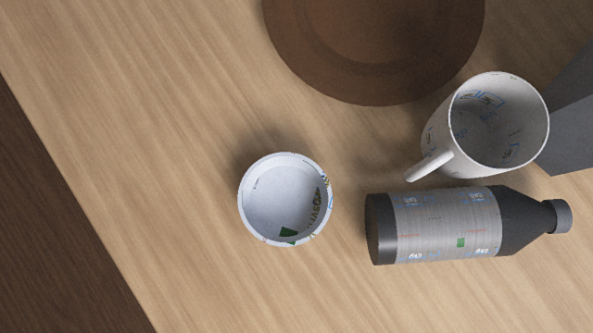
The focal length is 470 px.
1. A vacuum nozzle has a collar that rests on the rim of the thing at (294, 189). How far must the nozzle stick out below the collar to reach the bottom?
1.0 in.
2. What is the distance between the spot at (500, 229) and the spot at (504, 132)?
3.7 in.
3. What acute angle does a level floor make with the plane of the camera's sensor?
8°.
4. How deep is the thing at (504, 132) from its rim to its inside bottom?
3.4 in.
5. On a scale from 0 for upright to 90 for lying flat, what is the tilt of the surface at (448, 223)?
89°.
